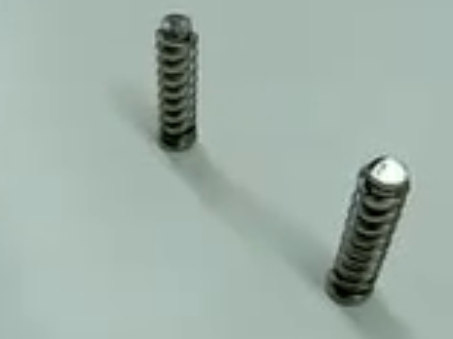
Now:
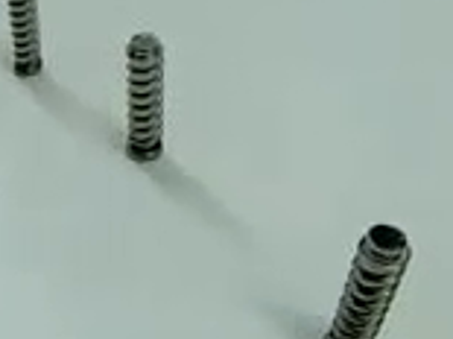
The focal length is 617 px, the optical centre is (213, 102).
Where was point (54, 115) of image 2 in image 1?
[223, 223]
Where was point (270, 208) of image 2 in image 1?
out of view
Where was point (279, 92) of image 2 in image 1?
out of view
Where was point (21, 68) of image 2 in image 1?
[171, 141]
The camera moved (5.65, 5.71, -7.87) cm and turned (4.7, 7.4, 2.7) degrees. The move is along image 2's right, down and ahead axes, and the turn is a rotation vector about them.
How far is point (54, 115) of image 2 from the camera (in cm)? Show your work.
Match in image 1: (223, 223)
Lens distortion: small
Without the rotation = (223, 223) rotated by (-4.7, -7.4, -2.7) degrees = (149, 279)
Shift in y = 279 - 115 = 164 px
Pixels from centre = 279 - 102 = 177 px
Depth = (focal length × move down - pixels from centre × move ahead) / shift = (617 × 5.71 - 177 × (-7.87)) / 164 = (3523.07 - (-1392.99)) / 164 = 4916.06 / 164 = 30.0 cm
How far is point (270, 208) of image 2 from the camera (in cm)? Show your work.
Match in image 1: out of view, so can't triangulate
Estimated depth ≈ 25.5 cm
